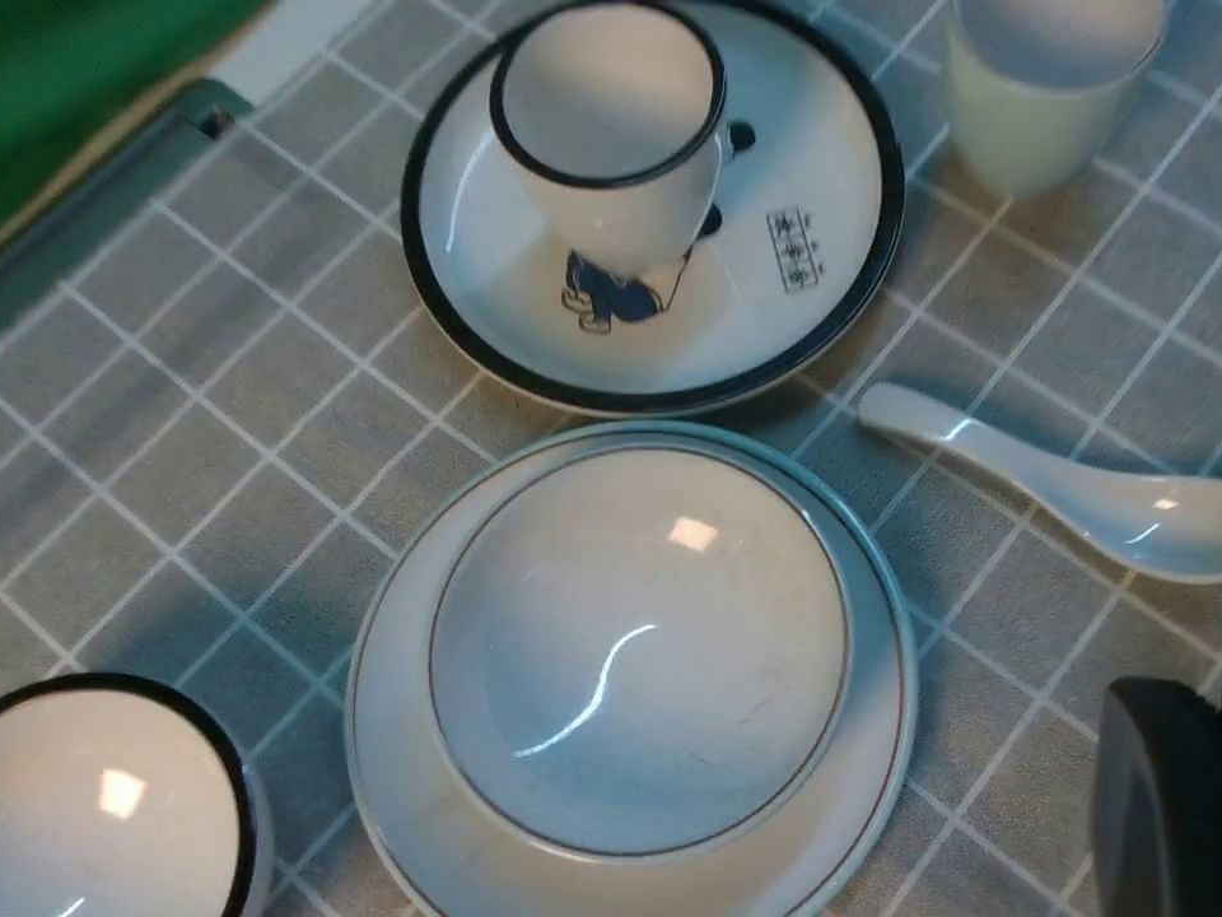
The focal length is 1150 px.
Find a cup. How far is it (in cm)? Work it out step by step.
Location: (1046, 55)
Endpoints: (948, 98), (1133, 98)
Span in the image = 1133 − 948 = 185 px
True span ≈ 6.2 cm
Depth = focal length × true span / span in the image = 1150 × 6.2 / 185 = 38.5 cm
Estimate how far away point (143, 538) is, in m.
0.411
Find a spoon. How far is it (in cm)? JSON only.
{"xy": [1183, 526], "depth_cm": 39.1}
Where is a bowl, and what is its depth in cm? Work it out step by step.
Location: (639, 641)
Endpoints: (428, 652), (850, 652)
Span in the image = 850 − 428 = 422 px
True span ≈ 12.5 cm
Depth = focal length × true span / span in the image = 1150 × 12.5 / 422 = 34.1 cm
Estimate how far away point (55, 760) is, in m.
0.342
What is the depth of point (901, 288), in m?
0.445
